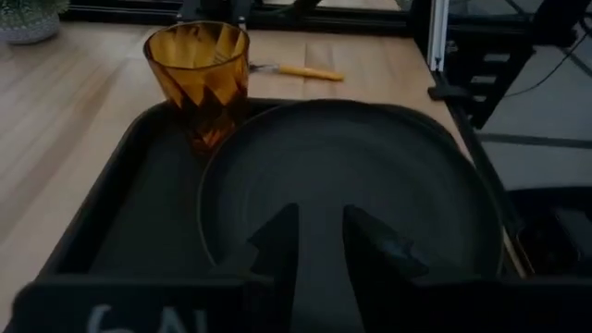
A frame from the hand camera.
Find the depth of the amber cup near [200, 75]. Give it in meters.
approx. 0.237 m
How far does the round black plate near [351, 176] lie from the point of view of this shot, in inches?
approx. 12.0 in
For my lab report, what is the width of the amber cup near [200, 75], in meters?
approx. 0.077 m
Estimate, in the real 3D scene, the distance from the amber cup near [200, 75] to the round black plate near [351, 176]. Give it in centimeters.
approx. 16.9 cm
